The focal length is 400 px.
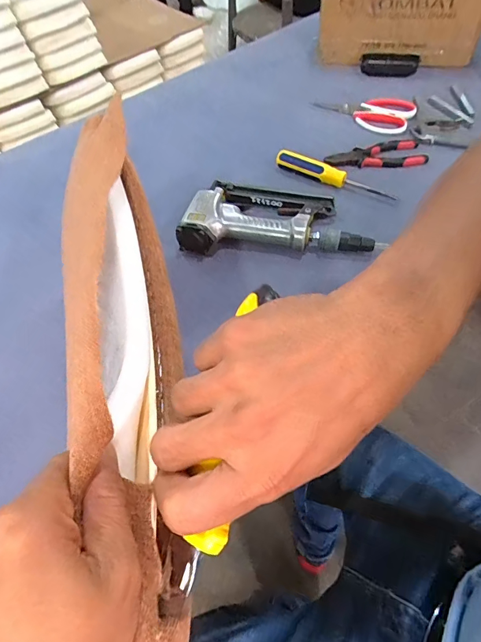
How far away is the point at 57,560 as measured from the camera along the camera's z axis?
14.9cm

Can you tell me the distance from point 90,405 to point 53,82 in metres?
1.56

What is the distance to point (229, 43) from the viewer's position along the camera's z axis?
7.035ft

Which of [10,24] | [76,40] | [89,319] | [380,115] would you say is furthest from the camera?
[76,40]

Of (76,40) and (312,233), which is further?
(76,40)

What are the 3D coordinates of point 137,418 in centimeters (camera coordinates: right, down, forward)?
(-5.9, 5.6, 23.1)

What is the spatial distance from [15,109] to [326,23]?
106.8 centimetres

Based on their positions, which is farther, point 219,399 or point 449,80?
point 449,80

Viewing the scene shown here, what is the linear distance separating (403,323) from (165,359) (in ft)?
0.48

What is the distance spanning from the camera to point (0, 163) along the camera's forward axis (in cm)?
72.6

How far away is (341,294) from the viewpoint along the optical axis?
0.19 meters

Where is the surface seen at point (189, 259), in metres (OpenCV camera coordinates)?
(-0.070, -0.084, 0.548)

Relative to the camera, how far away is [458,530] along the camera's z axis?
1.633ft

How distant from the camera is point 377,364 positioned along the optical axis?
6.83 inches

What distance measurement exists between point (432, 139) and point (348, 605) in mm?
683

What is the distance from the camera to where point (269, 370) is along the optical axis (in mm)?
174

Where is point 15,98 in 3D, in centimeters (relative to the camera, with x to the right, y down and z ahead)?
(-73.4, -72.9, 131.3)

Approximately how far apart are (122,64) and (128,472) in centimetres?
160.9

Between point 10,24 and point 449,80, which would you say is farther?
point 10,24

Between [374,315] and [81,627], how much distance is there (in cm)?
16.6

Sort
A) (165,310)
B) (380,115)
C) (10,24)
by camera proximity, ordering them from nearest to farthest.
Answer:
(165,310)
(380,115)
(10,24)

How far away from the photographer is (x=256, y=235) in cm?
53.8

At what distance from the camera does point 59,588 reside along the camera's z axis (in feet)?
0.47
